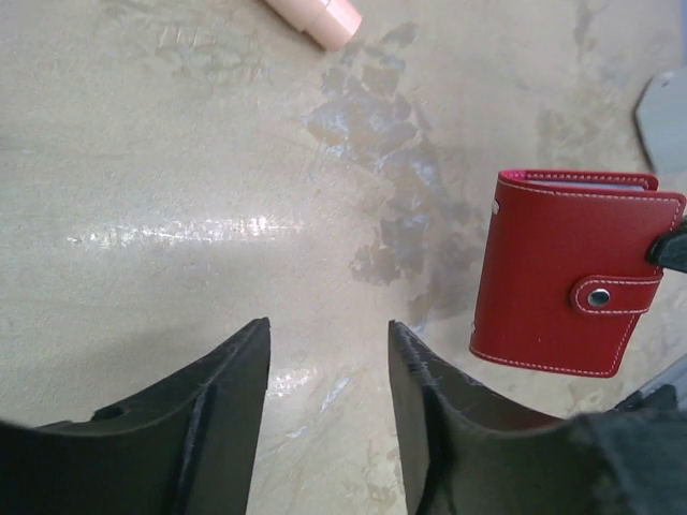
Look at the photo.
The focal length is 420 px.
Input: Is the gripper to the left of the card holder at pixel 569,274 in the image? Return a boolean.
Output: true
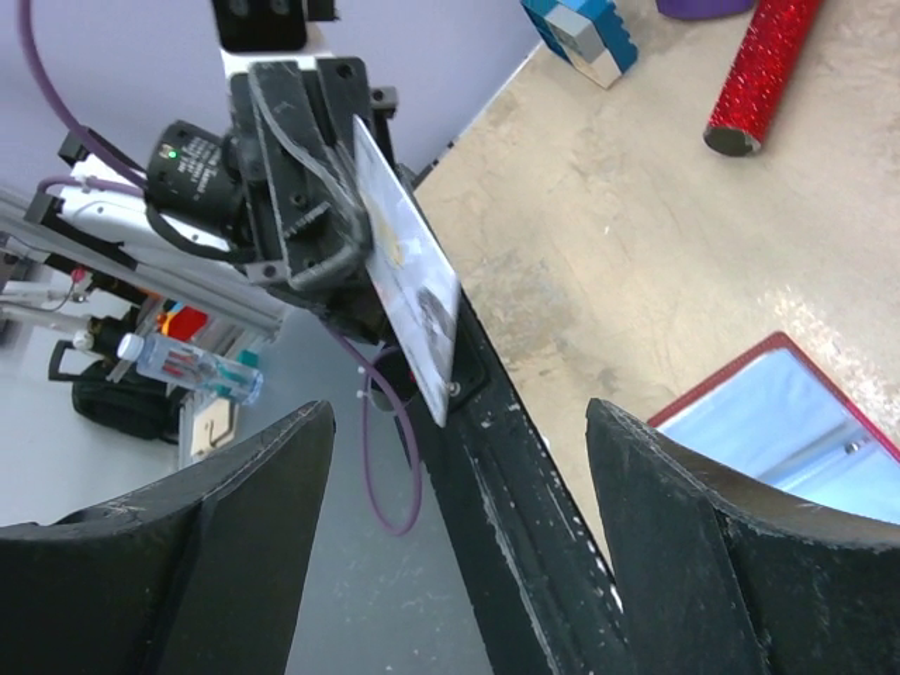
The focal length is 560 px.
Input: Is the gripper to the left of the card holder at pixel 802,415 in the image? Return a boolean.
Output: true
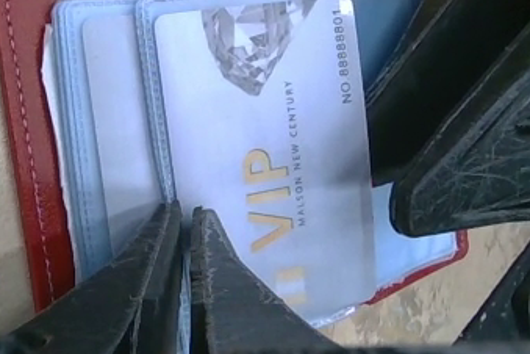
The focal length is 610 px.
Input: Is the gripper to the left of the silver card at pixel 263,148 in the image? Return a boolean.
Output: true
